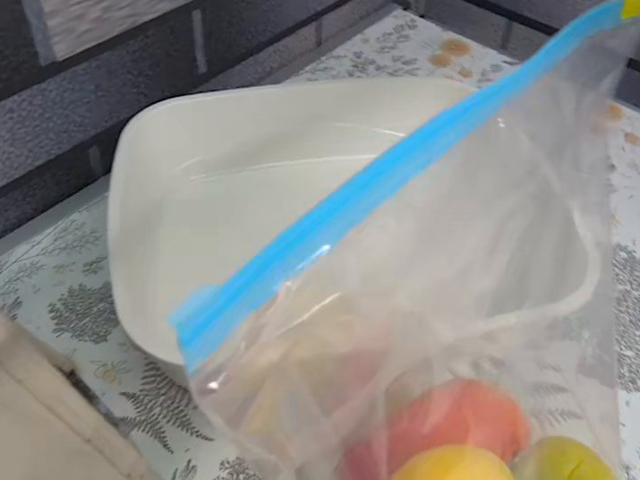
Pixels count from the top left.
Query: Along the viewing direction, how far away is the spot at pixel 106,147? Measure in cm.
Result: 60.9 cm, roughly.
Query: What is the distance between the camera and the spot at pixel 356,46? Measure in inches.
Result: 31.2 in, roughly.
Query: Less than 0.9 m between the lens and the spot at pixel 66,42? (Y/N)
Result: Y.
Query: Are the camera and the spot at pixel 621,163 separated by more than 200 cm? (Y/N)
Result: N.
